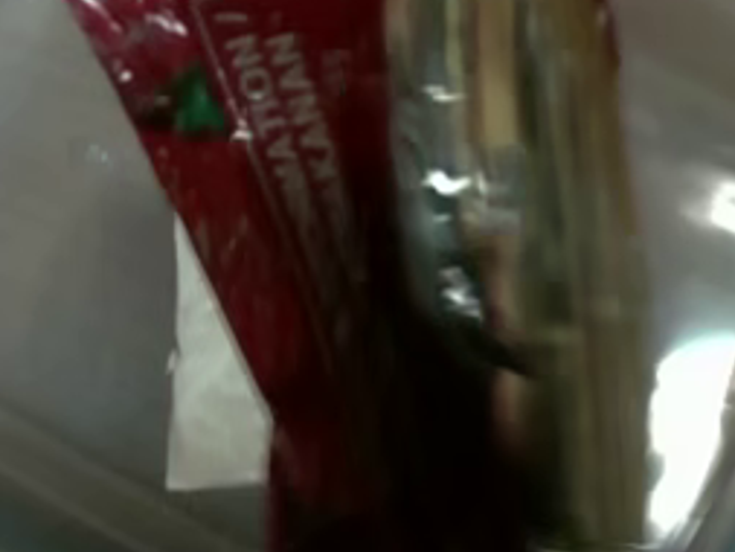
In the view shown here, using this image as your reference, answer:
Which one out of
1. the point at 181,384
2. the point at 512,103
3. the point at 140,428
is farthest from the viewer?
the point at 140,428

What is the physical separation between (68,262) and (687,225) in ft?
0.63

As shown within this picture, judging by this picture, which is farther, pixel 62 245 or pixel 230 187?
pixel 62 245

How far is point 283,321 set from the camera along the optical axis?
8.6cm

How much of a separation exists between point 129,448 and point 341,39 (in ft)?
0.77

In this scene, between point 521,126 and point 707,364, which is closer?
point 521,126

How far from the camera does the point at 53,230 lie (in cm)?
30.9

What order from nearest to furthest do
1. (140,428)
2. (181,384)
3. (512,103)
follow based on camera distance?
(512,103) → (181,384) → (140,428)

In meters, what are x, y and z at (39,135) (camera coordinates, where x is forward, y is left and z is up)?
(0.312, 0.104, 0.044)

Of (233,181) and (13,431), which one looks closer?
(233,181)

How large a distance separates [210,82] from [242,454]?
0.534ft

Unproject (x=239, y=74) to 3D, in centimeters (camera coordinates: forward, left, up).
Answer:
(8.9, 1.1, 1.8)

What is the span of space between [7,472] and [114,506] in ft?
0.12

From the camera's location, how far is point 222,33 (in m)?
0.09

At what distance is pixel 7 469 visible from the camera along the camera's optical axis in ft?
1.00

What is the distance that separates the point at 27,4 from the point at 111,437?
0.14 metres

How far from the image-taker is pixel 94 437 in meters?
0.30

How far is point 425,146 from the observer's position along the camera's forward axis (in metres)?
0.08

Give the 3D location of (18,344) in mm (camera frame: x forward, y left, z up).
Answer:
(308, 110, -22)

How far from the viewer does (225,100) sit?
0.09 m

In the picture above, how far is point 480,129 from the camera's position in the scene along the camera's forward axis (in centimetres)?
7.5

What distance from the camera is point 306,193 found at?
8.7 centimetres
